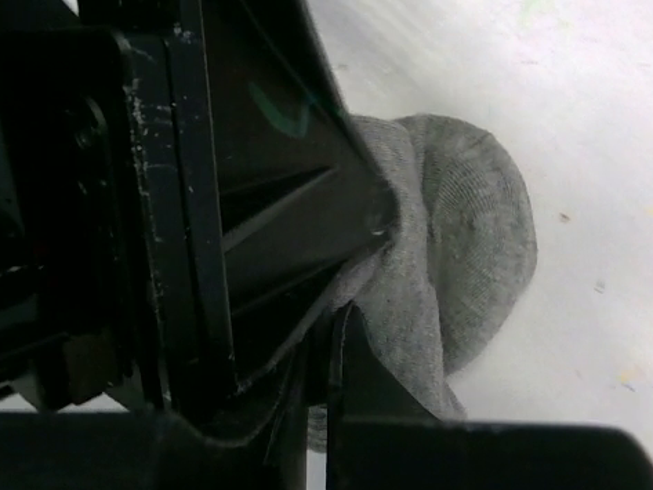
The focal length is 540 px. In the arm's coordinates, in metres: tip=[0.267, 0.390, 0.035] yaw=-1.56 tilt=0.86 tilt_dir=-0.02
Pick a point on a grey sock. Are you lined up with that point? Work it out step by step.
Grey sock: pixel (434, 298)
Spot straight below the gripper: (327, 307)
Offset right in the image: about 0.028 m
Offset up in the image: about 0.006 m
Image right, in the arm's axes = (cos(yaw), sin(yaw)) = (cos(-1.56), sin(-1.56)) = (0.011, -1.000)
Image up, in the arm's axes = (-sin(yaw), cos(yaw)) = (1.000, 0.011)
Move = offset right * image right + offset up * image up = 0.028 * (0.011, -1.000) + 0.006 * (1.000, 0.011) = (0.006, -0.028) m
Target = tip + move = (0.267, 0.390) + (0.006, -0.028) = (0.273, 0.362) m
Length of the move = sqrt(0.006^2 + (-0.028)^2) = 0.029 m
Lined up (within 0.02 m)? 0.029 >= 0.02, so no
